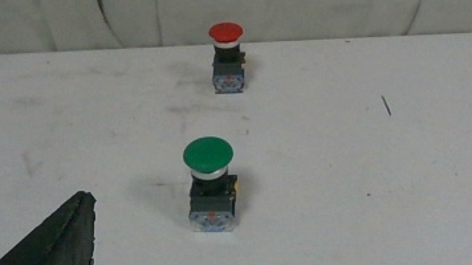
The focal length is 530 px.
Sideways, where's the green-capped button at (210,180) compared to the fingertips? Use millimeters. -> 37 mm left
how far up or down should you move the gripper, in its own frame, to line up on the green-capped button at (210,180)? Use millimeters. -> 199 mm down
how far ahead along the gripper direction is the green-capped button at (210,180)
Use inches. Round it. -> 9 in
